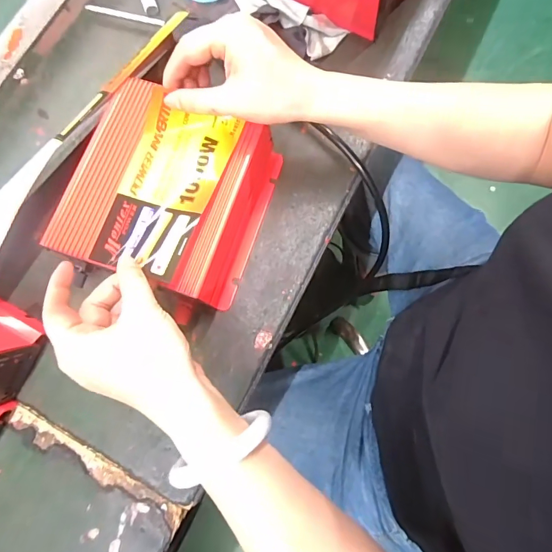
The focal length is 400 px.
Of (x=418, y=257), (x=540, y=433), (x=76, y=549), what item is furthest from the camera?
(x=418, y=257)

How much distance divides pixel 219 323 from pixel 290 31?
0.309m

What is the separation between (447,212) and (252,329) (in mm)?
366

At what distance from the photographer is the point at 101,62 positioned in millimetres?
434

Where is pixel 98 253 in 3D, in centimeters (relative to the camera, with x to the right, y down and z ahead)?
(-14.2, -1.8, 32.1)

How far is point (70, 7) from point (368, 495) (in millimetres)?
639

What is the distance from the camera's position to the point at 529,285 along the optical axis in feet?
0.680

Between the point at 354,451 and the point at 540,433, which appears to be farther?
the point at 354,451

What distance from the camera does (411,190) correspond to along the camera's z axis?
0.599m

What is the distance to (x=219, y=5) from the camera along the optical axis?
43.5 centimetres

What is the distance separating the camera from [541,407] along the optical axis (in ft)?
0.559

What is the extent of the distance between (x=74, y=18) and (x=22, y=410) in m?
0.416

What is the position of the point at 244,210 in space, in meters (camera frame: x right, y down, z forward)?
(-0.031, -0.065, 0.389)

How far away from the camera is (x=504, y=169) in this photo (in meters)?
0.339

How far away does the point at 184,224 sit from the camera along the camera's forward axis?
0.317 meters

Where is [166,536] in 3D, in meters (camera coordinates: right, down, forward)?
(-0.090, 0.213, 0.346)

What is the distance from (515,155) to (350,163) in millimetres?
141

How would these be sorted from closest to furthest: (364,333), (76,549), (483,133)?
(483,133), (76,549), (364,333)

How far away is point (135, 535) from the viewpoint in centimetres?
34.5

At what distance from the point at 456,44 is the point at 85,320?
52.85 inches

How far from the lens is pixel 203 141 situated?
335mm

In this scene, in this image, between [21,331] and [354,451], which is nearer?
[21,331]

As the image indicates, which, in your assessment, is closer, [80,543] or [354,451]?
[80,543]
